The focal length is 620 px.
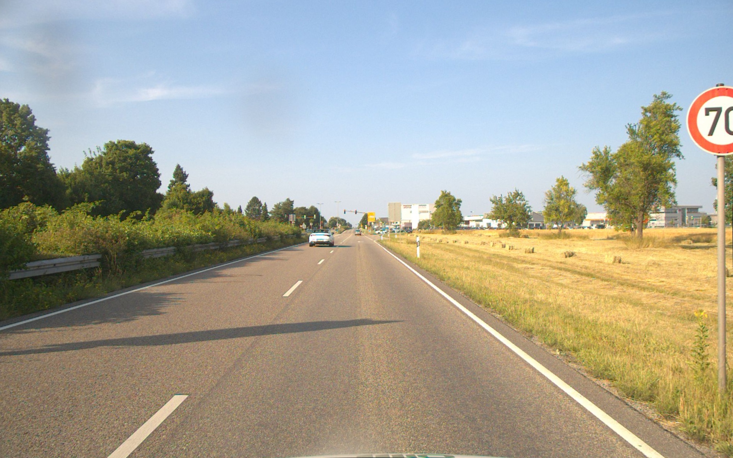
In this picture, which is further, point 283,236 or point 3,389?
point 283,236

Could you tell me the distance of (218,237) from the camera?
91.4 feet

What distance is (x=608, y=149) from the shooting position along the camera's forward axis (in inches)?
1720

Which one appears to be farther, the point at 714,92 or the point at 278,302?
the point at 278,302

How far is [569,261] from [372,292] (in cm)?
1869

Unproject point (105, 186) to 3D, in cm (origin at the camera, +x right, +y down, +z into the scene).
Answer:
(-2642, -371, 6112)

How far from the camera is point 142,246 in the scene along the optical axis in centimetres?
1737

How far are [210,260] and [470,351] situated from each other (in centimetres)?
1854

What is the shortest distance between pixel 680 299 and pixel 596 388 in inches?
451

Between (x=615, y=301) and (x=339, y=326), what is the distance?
29.4ft

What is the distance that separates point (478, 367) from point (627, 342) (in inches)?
109

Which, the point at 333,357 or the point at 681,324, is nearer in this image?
the point at 333,357

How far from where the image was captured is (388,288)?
51.0 feet

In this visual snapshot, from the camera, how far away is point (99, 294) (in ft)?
42.2

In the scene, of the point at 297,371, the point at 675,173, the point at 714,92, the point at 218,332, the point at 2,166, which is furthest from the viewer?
the point at 2,166

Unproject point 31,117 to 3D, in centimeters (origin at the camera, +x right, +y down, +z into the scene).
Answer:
(-2589, -782, 4677)

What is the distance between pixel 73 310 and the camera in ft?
36.1

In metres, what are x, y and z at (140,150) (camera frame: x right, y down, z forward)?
(-26.54, -8.19, 70.46)

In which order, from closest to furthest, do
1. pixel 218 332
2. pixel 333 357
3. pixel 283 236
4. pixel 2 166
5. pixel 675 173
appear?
pixel 333 357 < pixel 218 332 < pixel 675 173 < pixel 2 166 < pixel 283 236

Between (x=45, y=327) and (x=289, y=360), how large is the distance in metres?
4.44

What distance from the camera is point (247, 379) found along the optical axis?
19.8ft

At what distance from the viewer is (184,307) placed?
1146 cm

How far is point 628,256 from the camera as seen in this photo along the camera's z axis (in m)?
34.6
